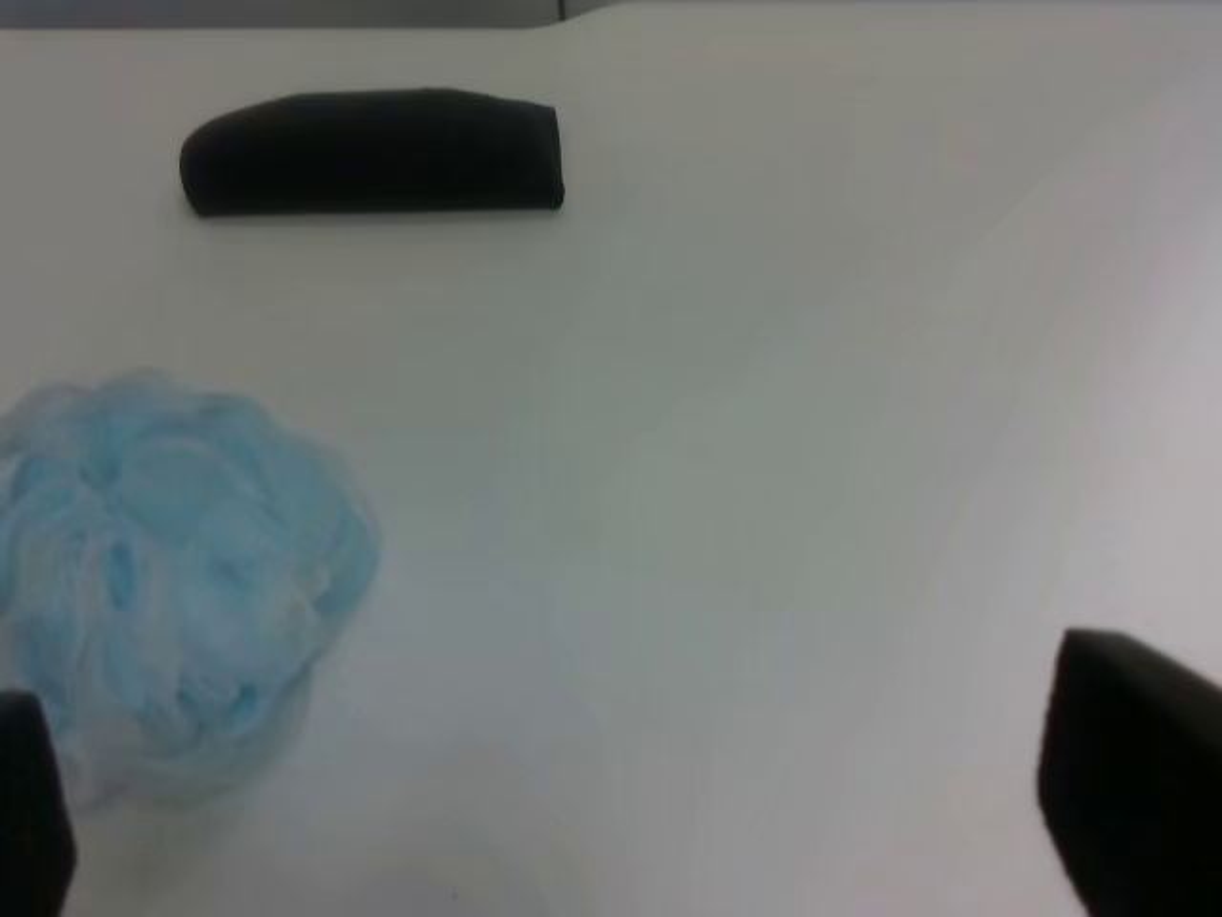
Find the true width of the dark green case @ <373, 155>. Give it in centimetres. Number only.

5.2

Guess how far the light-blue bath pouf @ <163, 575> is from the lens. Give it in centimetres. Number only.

32.1

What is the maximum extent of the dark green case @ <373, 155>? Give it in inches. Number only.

6.7

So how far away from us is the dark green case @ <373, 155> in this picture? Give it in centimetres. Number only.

52.0

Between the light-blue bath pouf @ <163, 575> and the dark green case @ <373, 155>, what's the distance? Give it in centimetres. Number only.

26.2

